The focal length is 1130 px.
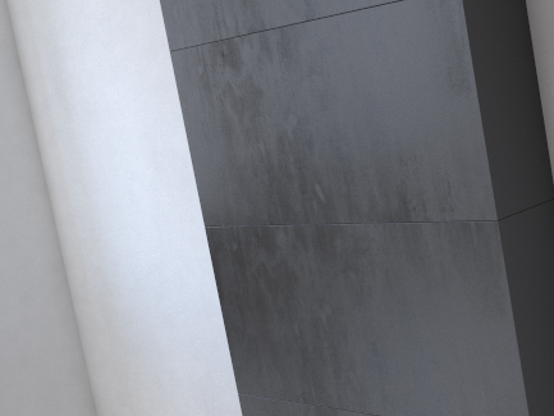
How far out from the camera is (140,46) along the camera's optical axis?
5306 millimetres

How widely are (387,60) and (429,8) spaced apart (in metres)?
0.25

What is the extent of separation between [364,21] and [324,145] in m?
0.50

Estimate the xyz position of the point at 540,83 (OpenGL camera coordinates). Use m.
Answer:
(0.86, 0.41, -3.76)

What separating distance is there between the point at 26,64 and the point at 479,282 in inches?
129

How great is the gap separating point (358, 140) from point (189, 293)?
1778 millimetres

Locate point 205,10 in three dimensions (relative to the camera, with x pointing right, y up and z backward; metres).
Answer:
(-0.28, 0.76, -4.41)

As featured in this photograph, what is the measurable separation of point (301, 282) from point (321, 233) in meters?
0.25

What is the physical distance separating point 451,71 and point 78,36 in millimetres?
2596

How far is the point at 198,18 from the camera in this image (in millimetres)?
4451

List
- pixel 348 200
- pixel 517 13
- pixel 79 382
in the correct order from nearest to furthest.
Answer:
1. pixel 517 13
2. pixel 348 200
3. pixel 79 382

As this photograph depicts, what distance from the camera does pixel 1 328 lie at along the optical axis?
6.01 meters

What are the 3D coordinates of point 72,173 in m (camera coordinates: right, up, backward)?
(-1.09, 0.18, -6.00)

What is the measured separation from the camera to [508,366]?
3.71 m

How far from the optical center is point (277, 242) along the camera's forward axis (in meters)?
4.42

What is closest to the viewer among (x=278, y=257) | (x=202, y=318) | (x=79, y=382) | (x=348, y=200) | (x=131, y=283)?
(x=348, y=200)

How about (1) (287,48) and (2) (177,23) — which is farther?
(2) (177,23)

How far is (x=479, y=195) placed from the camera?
3643 mm

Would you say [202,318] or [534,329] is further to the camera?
[202,318]

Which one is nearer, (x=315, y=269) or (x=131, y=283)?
(x=315, y=269)

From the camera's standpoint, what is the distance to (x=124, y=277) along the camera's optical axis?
5.86m

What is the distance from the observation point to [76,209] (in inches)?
238

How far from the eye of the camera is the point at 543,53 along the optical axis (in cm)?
373
